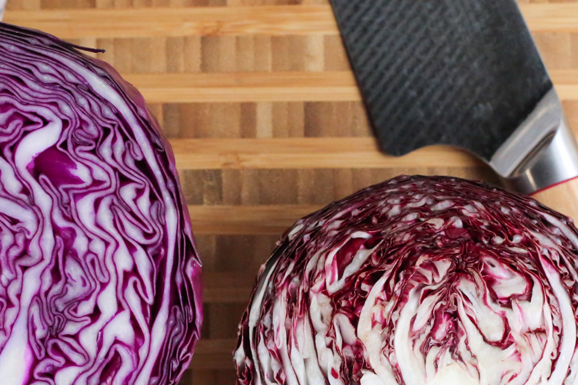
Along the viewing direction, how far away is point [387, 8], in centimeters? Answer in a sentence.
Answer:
From the lens, point [387, 8] is about 31.9 centimeters away.
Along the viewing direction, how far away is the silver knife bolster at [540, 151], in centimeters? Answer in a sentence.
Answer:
From the lens, the silver knife bolster at [540, 151] is about 30.9 centimeters away.
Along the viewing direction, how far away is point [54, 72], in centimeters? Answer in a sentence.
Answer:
From the lens, point [54, 72] is about 27.2 centimeters away.
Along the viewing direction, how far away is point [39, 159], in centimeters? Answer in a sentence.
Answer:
From the lens, point [39, 159] is about 26.3 centimeters away.
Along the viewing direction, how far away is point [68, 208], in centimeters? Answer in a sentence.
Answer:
From the lens, point [68, 208] is about 26.3 centimeters away.
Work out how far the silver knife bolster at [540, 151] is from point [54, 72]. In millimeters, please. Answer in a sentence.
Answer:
The distance separating the silver knife bolster at [540, 151] and point [54, 72] is roughly 156 millimeters.
